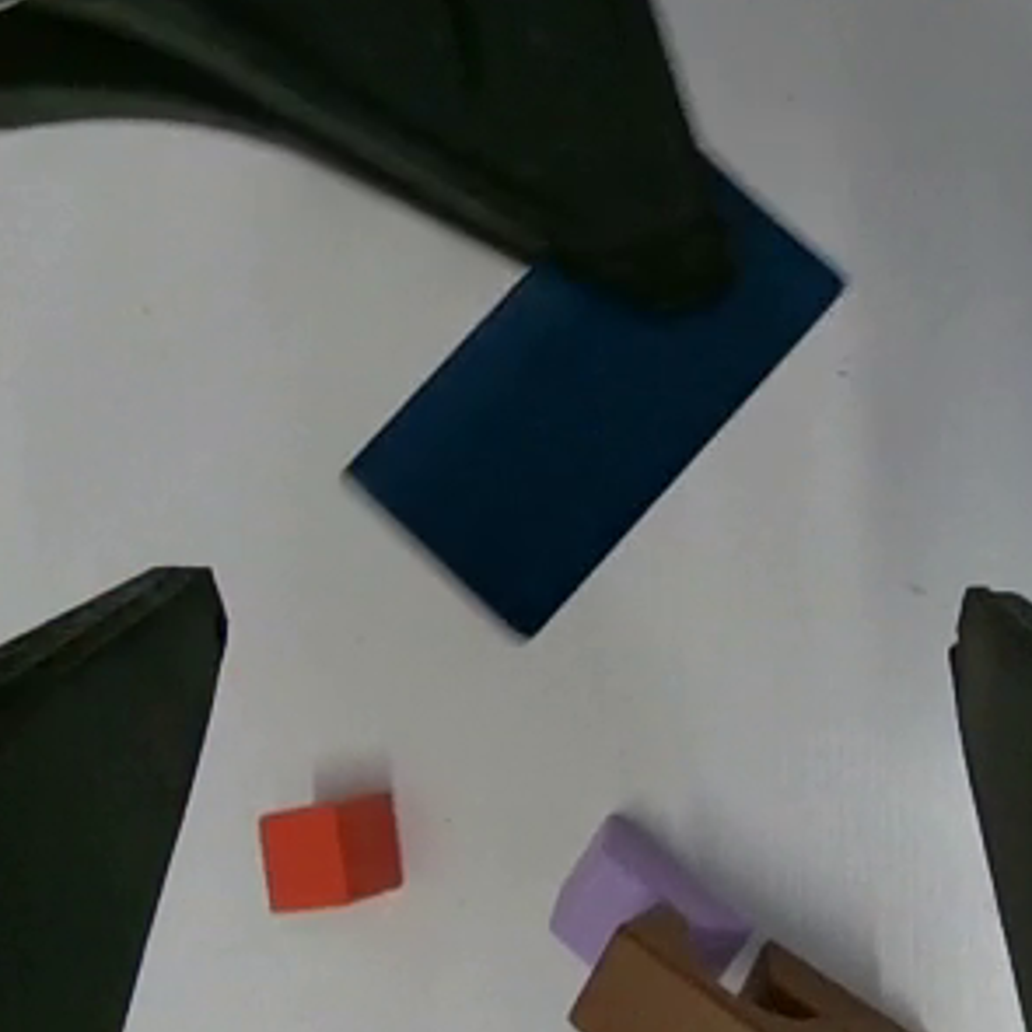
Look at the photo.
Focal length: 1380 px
Q1. Is this statement true or false: the purple block seen at (641, 883) is not to the left of the red cube seen at (330, 848)?
A1. true

Q2. A vertical partition drawn in the image halfway between the red cube seen at (330, 848) and the purple block seen at (641, 883) splits the picture in two. Which part holds the purple block seen at (641, 883): right or left?
A2. right

